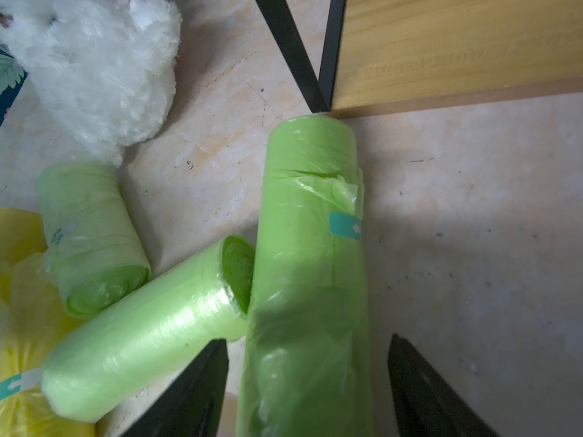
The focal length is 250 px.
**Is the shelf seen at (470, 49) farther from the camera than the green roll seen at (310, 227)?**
yes

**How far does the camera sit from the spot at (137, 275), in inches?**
7.5

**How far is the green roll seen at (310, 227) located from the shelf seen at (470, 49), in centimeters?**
13.5

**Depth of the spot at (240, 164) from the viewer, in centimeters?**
19.4

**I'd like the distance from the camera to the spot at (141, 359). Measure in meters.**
0.131

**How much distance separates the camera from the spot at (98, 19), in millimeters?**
177

